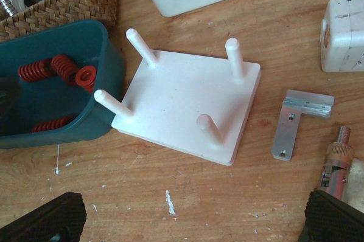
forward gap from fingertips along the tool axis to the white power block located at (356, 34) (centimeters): 14.9
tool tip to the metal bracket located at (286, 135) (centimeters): 17.1
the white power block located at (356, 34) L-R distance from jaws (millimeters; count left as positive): -139
